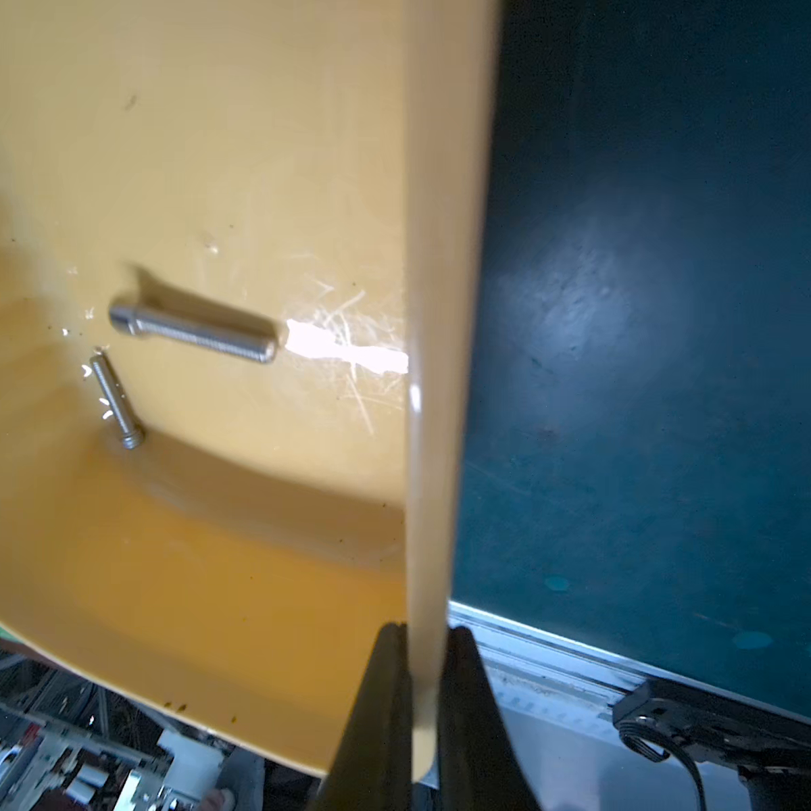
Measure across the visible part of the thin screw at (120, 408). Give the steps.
Actual size ≈ 3.7 cm
Opposite edges: (98, 353), (136, 446)
Apparent size = sqrt((136 - 98)^2 + (446 - 353)^2) = 100 px
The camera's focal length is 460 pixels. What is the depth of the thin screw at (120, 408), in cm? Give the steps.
Depth = focal length * actual size / apparent size = 460 * 3.7 / 100 = 17.0 cm
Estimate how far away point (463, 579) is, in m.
0.235
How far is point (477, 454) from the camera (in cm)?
17.2
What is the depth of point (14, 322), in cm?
14.7
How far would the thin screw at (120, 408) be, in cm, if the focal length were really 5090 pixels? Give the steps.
Depth = focal length * actual size / apparent size = 5090 * 3.7 / 100 = 188.3 cm
